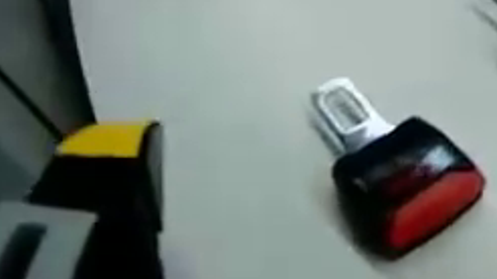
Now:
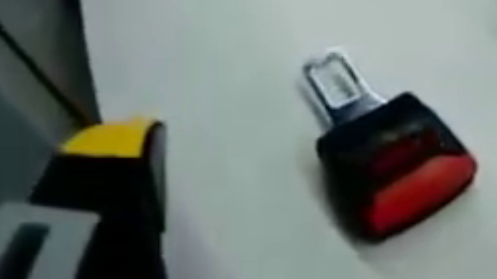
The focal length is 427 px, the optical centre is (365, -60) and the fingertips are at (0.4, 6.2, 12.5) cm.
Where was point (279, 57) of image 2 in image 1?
[284, 88]
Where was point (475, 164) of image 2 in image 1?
[483, 180]
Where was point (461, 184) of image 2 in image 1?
[471, 199]
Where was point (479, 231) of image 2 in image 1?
[489, 244]
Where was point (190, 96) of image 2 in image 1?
[196, 126]
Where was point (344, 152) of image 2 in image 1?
[358, 176]
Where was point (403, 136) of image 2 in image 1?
[413, 157]
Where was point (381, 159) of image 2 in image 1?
[393, 180]
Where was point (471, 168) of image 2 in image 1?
[480, 184]
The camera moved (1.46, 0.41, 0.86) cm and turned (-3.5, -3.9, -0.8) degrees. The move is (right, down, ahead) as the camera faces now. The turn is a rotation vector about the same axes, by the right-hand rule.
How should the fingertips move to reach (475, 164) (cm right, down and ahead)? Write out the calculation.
Same point in image 1: (483, 180)
Lens distortion: too large to triangulate
Depth by eye: about 14.2 cm
Right of the camera: about 4.2 cm
Down from the camera: about 8.5 cm
Offset = (right, down, depth) - fingertips = (4.2, 8.5, 14.2) - (0.4, 6.2, 12.5) = (3.8, 2.3, 1.7) cm
If I closed now, would that point be between the fingertips? no
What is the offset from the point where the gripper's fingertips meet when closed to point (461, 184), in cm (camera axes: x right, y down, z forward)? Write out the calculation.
Same point in image 1: (471, 199)
Lens distortion: too large to triangulate
Depth by eye: about 14.0 cm
Right of the camera: about 3.6 cm
Down from the camera: about 9.3 cm
Offset = (right, down, depth) - fingertips = (3.6, 9.3, 14.0) - (0.4, 6.2, 12.5) = (3.2, 3.1, 1.5) cm
If I closed now, would that point be between the fingertips? no
